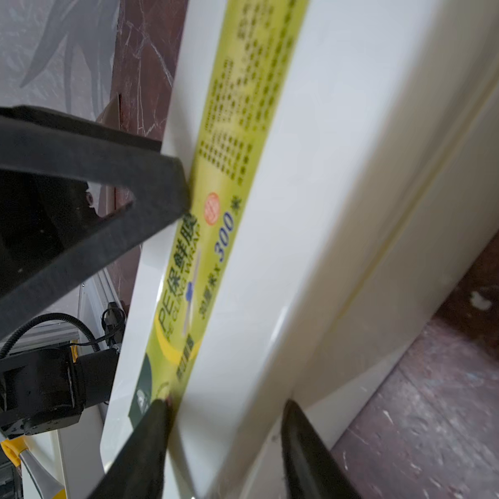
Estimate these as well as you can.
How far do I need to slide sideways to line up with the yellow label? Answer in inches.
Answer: right by 0.3 in
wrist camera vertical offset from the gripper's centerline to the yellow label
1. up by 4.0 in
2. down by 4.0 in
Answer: 1. up by 4.0 in
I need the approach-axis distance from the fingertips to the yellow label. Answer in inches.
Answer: 0.5 in
